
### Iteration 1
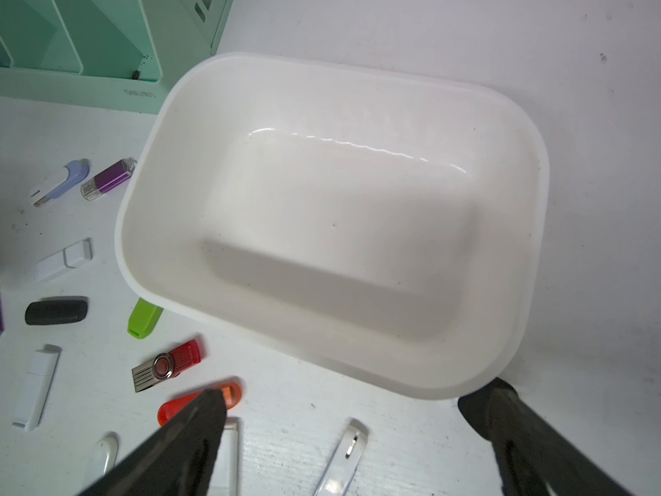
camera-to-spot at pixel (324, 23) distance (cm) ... 26.5
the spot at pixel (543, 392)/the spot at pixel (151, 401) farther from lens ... spot at pixel (151, 401)
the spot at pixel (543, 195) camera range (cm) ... 13.8
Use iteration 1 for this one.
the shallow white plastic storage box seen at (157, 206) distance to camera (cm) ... 20.6
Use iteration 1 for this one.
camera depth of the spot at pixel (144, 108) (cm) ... 27.3

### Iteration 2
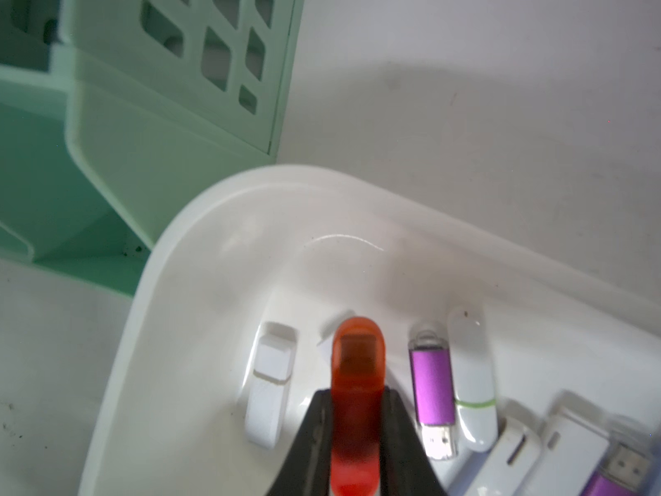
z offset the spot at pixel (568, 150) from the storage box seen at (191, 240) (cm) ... 2.4
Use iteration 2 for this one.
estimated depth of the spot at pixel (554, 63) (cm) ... 11.0
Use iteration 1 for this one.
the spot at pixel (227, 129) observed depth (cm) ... 24.2
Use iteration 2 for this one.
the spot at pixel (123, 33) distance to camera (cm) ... 7.1
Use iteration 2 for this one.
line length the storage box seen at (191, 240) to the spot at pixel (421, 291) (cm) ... 9.5
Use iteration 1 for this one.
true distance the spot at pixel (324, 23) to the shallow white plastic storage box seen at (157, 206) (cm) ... 21.6
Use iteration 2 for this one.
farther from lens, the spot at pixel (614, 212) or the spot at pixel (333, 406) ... spot at pixel (614, 212)
